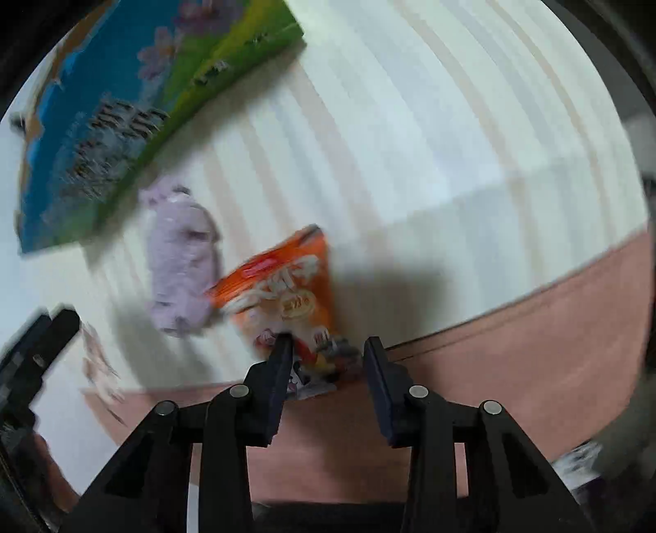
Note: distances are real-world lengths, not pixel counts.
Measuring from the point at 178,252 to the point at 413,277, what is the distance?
0.148 metres

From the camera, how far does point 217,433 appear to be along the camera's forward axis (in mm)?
54

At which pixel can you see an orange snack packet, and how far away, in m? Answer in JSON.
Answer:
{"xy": [287, 295], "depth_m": 0.120}

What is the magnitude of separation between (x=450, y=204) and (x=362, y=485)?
0.241 meters

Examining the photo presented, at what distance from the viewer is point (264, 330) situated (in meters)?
0.120

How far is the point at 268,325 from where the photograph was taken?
0.120 metres

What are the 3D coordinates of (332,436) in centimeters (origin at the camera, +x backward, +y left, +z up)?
(-16.9, -0.4, -12.4)

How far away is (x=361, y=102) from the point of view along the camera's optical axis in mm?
116

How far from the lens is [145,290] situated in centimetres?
18.9

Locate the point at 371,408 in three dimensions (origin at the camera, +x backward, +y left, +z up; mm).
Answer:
(-154, -30, -90)

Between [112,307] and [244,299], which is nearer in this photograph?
[244,299]

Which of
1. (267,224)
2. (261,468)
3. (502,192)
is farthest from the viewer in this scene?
(261,468)

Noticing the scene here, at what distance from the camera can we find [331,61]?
0.369 ft

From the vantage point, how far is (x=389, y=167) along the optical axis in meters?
0.122

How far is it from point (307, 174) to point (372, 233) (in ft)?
0.161

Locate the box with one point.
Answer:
[123,103]

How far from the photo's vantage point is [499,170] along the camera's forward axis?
0.105 metres

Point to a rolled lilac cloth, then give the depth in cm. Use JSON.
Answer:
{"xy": [181, 254], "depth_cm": 14.8}

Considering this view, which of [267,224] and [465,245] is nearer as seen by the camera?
[465,245]

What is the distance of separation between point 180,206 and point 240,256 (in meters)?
0.061
